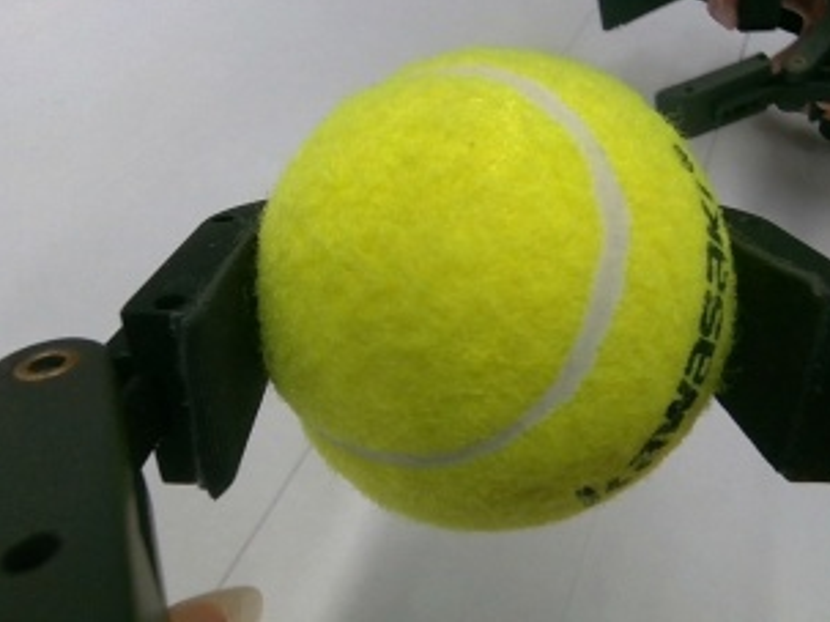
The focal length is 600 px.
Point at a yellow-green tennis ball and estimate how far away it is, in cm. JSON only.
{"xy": [499, 300], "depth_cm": 6.8}
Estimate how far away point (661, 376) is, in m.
0.07
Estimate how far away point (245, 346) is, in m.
0.09
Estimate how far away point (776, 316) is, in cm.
8.5
